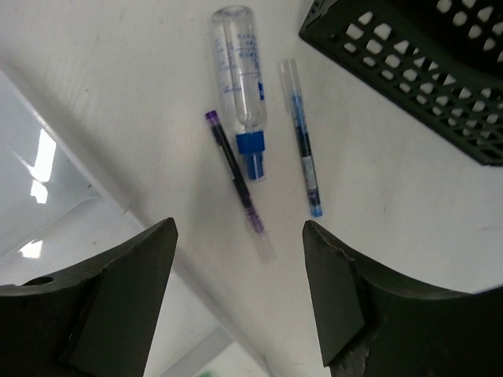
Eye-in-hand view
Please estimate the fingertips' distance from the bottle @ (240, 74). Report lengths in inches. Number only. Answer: 5.3
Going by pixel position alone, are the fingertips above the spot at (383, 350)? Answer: yes
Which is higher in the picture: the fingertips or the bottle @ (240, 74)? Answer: the bottle @ (240, 74)
